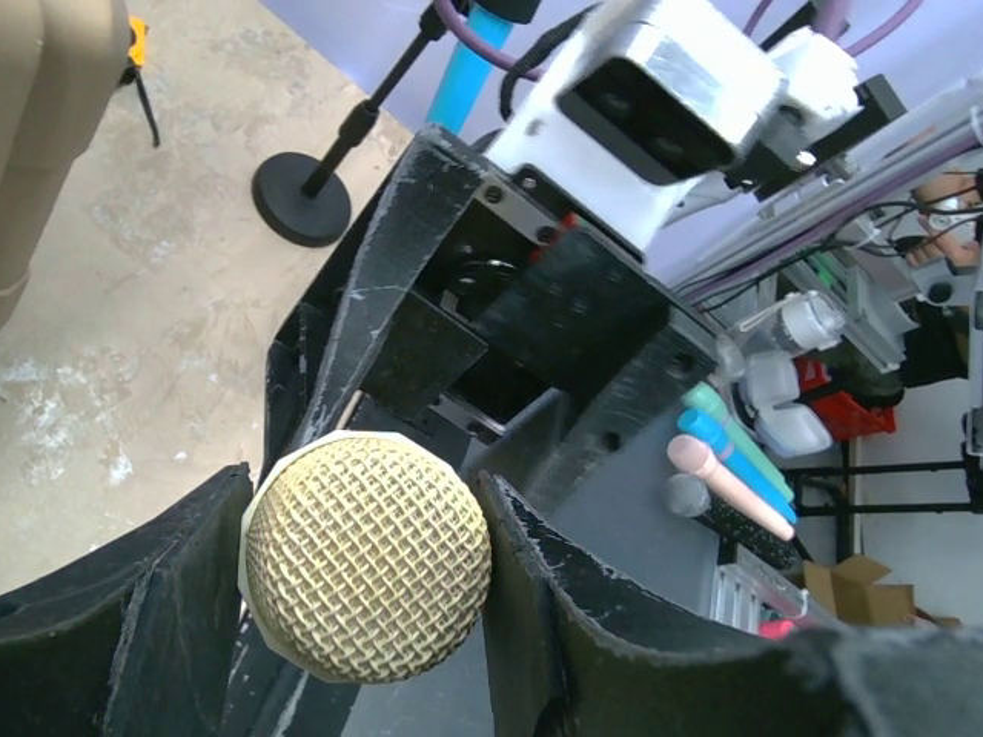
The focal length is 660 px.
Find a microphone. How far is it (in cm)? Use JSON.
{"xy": [364, 536], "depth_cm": 10.8}
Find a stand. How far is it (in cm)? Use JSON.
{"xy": [297, 188], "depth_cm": 68.8}
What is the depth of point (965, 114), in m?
0.607
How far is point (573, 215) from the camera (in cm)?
19.6
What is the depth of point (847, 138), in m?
0.440
